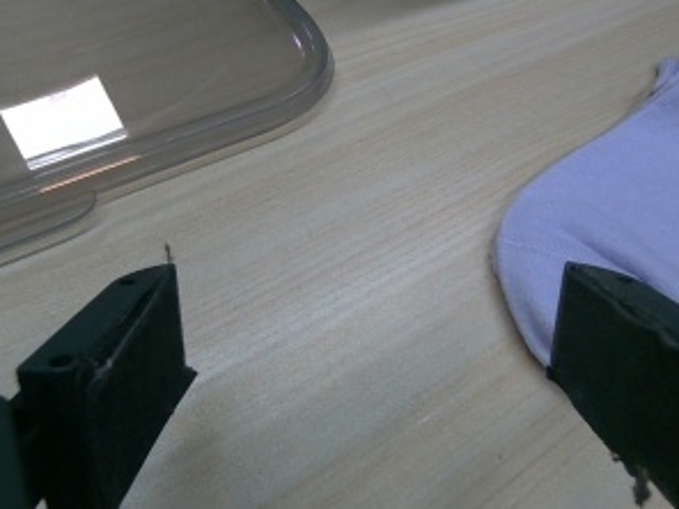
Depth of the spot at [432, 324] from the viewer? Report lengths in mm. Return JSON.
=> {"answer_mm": 189}
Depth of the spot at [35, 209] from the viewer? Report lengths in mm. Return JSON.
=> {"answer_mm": 185}
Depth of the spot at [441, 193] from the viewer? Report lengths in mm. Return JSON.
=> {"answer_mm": 221}
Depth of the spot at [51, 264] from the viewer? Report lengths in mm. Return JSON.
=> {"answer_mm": 177}
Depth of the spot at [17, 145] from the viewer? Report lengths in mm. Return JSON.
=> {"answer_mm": 197}
